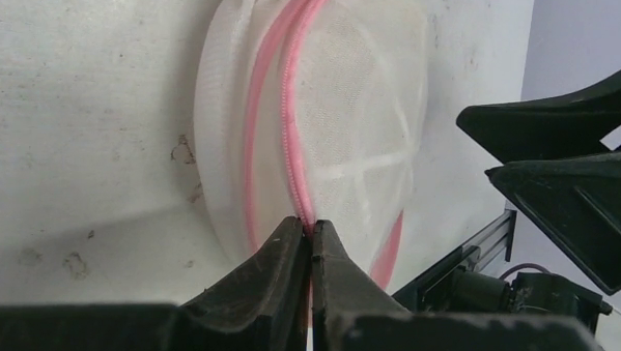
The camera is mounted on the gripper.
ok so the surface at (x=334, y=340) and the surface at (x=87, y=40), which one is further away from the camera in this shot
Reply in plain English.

Of the surface at (x=334, y=340) and the surface at (x=87, y=40), the camera is farther from the surface at (x=87, y=40).

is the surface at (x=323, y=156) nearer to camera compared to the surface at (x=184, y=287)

Yes

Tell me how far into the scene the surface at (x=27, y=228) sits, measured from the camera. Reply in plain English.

The estimated depth of the surface at (x=27, y=228) from the camera is 15 cm.

